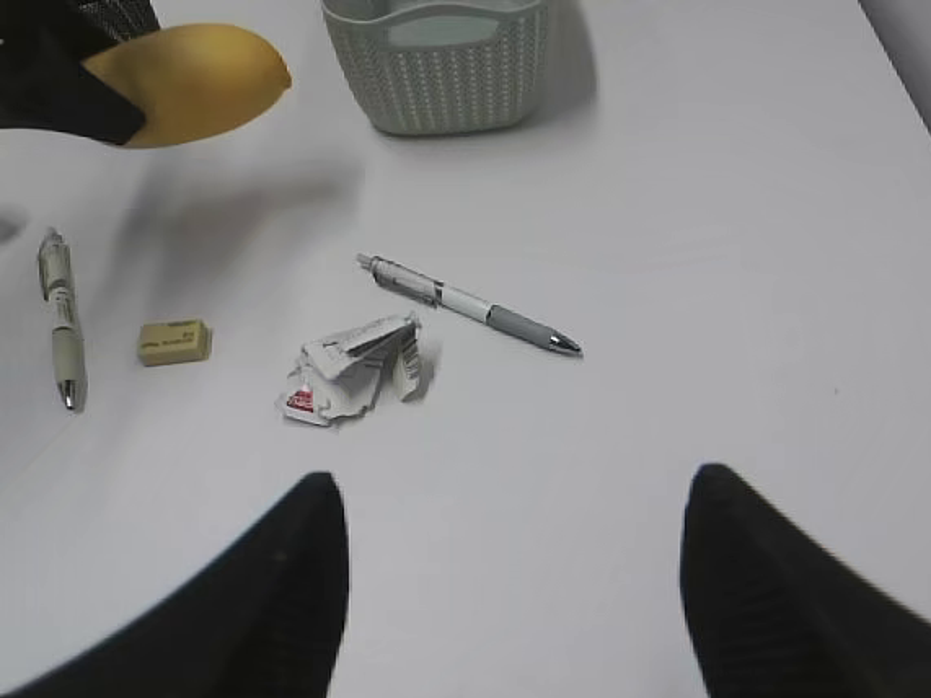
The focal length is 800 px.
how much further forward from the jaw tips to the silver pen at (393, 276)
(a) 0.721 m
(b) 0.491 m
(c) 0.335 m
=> (c) 0.335 m
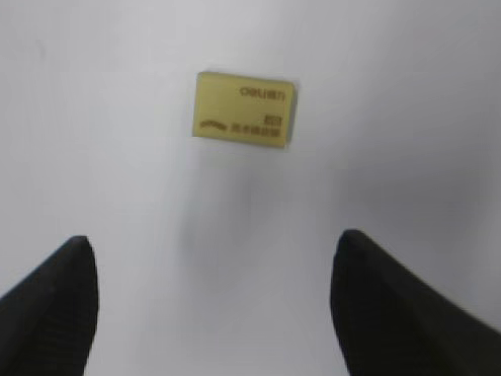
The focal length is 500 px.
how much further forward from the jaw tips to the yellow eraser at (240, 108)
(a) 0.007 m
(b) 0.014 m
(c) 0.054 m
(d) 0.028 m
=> (c) 0.054 m
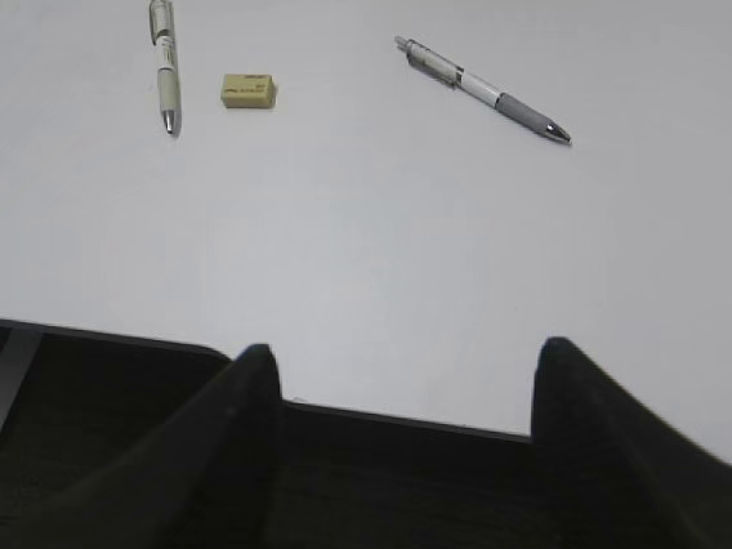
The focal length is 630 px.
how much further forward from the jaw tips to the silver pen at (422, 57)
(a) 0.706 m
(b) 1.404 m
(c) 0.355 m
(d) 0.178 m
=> (c) 0.355 m
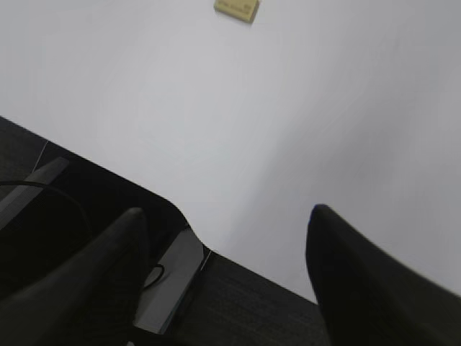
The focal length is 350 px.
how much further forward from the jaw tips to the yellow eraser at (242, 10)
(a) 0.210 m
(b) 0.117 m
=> (a) 0.210 m
